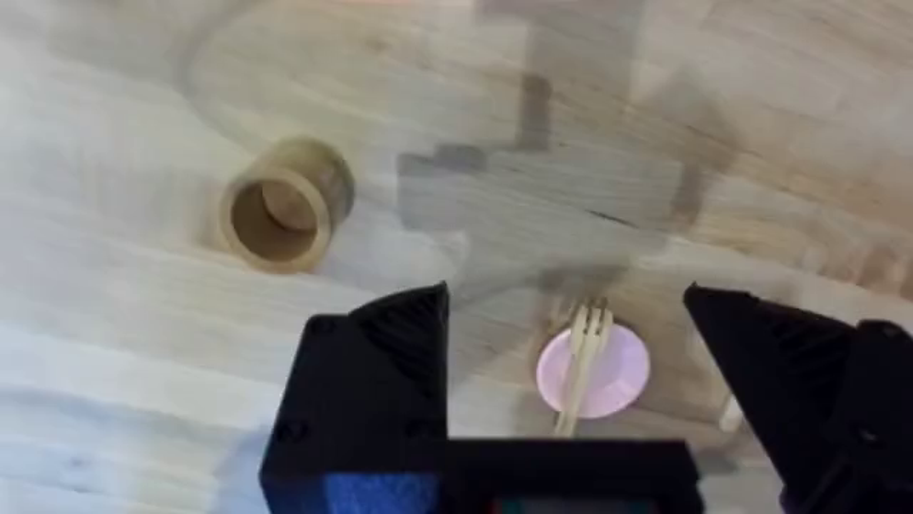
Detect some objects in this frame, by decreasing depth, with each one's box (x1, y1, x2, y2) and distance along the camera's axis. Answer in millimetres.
- pink plate: [536, 324, 651, 418]; 373 mm
- wooden fork: [555, 298, 613, 437]; 350 mm
- brown wooden cup: [220, 138, 355, 273]; 315 mm

